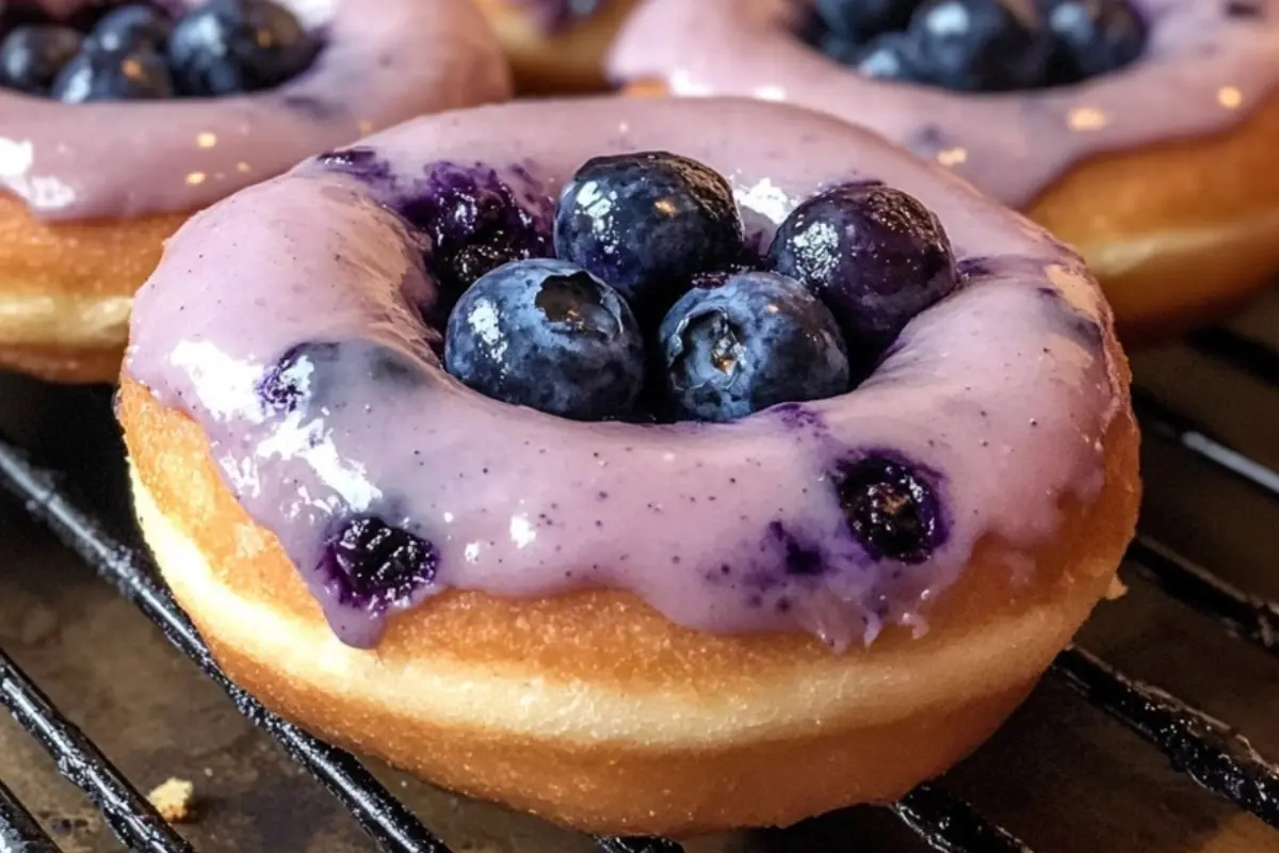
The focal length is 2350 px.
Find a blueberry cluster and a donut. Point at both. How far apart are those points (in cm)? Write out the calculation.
Blueberry cluster: pixel (690, 299), depth ≈ 19.9 cm
Donut: pixel (609, 505), depth ≈ 18.1 cm
Gap in the image plane ≈ 1.8 cm
Depth gap = 19.9 − 18.1 = 1.8 cm
Total distance = √(gap in the image plane² + depth gap²) = √(1.8² + 1.8²) = 2.5 cm
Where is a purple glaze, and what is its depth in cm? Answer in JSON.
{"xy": [626, 475], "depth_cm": 18.2}
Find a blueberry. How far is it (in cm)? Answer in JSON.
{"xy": [549, 341], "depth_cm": 19.0}
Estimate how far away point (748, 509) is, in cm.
18.2
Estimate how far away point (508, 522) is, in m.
0.181
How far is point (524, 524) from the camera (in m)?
0.181
